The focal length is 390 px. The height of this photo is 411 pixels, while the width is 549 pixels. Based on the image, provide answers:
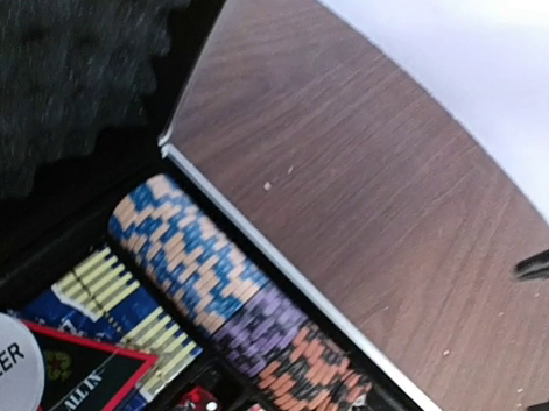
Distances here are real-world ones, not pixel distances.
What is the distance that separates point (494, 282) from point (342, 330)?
180mm

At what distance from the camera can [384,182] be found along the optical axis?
11.34 inches

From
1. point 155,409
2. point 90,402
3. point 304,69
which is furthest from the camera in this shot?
point 304,69

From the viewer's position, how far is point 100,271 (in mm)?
158

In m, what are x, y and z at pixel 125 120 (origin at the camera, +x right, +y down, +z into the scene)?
(-0.068, -0.039, 0.169)

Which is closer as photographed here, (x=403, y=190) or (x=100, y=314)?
(x=100, y=314)

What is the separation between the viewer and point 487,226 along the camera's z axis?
31.3cm

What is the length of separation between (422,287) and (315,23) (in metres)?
0.280

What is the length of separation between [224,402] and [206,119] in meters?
0.178

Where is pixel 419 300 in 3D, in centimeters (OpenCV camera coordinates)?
(9.6, 6.3, 24.4)

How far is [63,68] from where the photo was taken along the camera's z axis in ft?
0.351

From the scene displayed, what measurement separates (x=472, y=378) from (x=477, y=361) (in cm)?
1.4

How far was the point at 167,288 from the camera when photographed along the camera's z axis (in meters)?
0.160

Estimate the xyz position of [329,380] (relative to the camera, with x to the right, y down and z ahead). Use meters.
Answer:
(0.023, 0.072, 0.150)

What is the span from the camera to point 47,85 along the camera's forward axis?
0.107 m

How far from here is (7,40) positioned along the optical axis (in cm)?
7.8

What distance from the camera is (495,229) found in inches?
12.38

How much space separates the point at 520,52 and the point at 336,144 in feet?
0.839

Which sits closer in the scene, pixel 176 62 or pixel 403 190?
pixel 176 62

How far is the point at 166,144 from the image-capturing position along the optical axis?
195 millimetres

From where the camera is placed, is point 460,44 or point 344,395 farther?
point 460,44

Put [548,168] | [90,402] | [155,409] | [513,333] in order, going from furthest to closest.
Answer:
[548,168] > [513,333] > [155,409] > [90,402]

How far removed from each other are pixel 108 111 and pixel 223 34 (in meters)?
0.194
